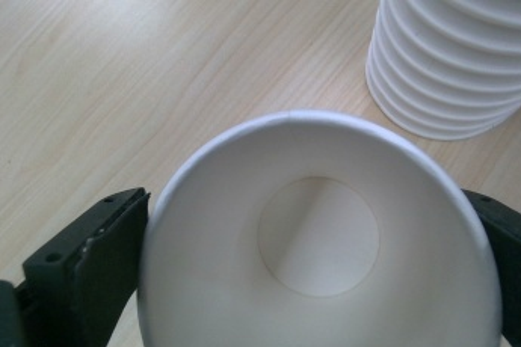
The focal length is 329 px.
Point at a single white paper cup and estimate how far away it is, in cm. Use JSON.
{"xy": [317, 249], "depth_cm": 12.4}
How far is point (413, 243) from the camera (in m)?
0.09
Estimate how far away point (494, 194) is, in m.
0.17
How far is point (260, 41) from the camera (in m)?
0.22
